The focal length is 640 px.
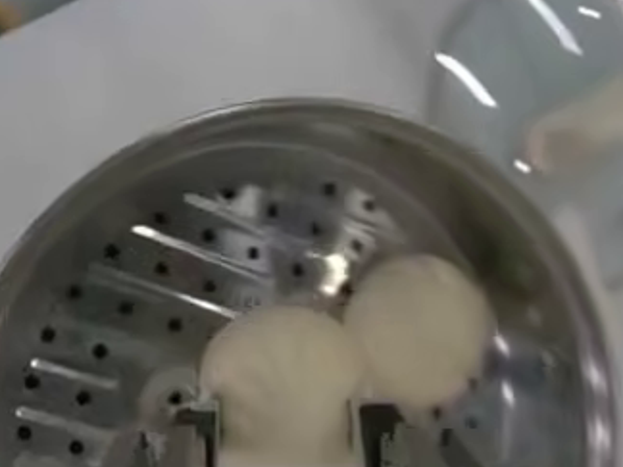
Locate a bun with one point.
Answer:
(281, 371)

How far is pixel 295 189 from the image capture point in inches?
12.55

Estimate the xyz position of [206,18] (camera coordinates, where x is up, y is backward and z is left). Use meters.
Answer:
(0.155, -0.462, 0.077)

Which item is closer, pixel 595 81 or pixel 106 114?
pixel 106 114

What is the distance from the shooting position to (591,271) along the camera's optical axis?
1.778 feet

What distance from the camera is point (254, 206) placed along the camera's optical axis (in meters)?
0.312

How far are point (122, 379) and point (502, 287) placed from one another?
19.4 cm

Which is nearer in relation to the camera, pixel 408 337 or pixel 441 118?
pixel 408 337

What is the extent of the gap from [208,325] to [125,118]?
199 millimetres

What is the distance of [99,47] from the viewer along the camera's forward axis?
1.426ft

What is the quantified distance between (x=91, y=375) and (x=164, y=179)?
96 millimetres

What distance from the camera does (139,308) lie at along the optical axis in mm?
289

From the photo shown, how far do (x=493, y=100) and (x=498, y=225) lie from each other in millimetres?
259

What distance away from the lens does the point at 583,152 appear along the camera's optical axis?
0.512 m

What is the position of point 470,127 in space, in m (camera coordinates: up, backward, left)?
(0.084, -0.526, -0.125)

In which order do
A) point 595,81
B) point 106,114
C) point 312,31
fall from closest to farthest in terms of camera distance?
point 106,114 < point 312,31 < point 595,81

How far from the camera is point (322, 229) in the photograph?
1.064ft

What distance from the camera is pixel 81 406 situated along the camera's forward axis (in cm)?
27.7
